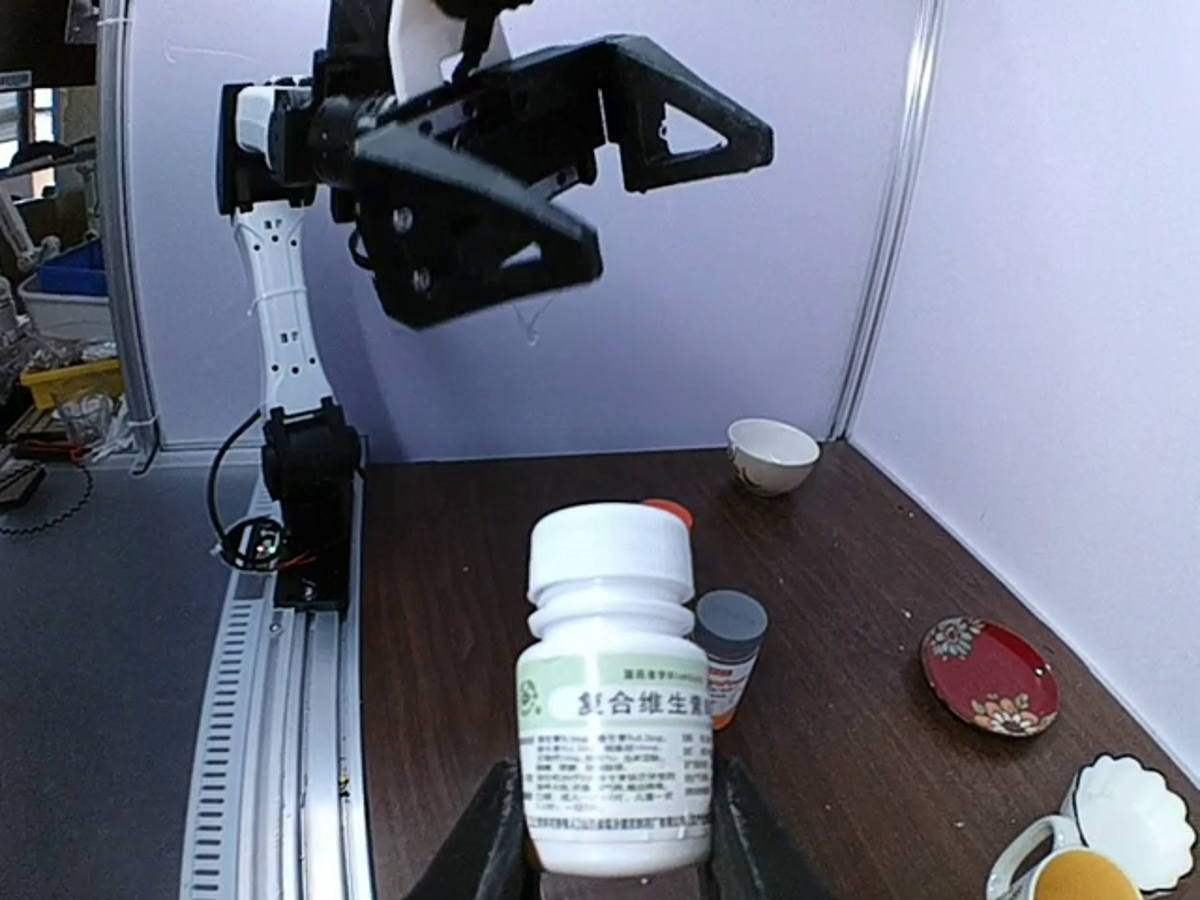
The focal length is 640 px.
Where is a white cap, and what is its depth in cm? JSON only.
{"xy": [593, 542], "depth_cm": 9.0}
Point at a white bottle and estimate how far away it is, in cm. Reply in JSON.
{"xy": [614, 720], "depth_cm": 7.6}
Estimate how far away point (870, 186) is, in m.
0.82
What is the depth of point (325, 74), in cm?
23.7
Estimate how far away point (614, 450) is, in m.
0.90
